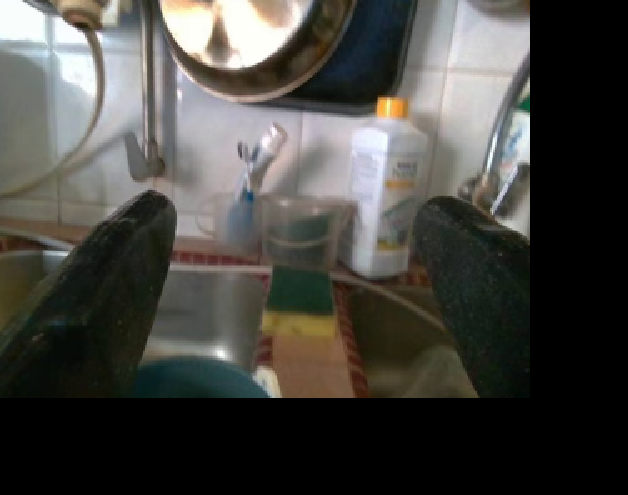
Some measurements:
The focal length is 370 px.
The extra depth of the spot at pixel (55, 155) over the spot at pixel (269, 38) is 14.8 cm.
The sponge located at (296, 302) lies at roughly 36.6 cm from the camera.
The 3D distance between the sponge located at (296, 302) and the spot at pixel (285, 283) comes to 3.5 cm.
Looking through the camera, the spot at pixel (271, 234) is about 46.3 cm away.
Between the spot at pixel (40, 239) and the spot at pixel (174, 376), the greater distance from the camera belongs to the spot at pixel (40, 239).
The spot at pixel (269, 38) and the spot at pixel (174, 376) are 38.7 cm apart.
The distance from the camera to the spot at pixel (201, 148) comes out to 56.1 cm.
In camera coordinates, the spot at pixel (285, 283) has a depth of 39.8 cm.
